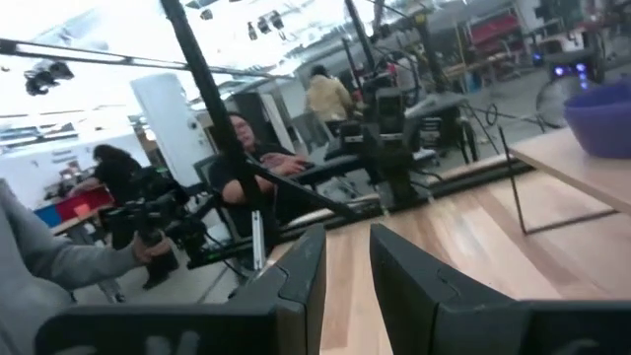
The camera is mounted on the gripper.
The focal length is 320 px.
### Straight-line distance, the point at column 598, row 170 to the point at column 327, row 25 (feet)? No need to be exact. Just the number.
14

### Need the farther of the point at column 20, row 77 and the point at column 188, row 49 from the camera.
point at column 20, row 77

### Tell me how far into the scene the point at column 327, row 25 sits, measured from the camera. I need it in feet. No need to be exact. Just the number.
14

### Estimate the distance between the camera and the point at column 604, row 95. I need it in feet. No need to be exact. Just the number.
1

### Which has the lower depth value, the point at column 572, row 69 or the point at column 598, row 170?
point at column 598, row 170

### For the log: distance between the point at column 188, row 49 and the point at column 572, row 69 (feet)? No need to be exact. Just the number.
13

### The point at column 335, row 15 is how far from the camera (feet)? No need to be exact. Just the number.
14

